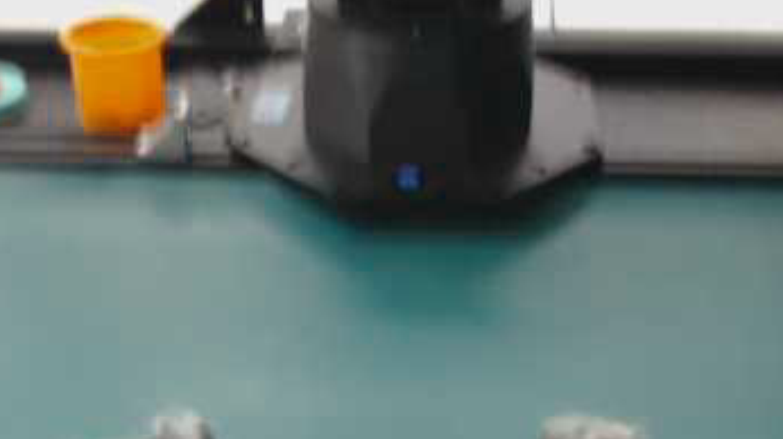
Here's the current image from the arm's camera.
**Confirm or deny: the orange cup is wider than 120 millimetres. Return a boolean.**
false

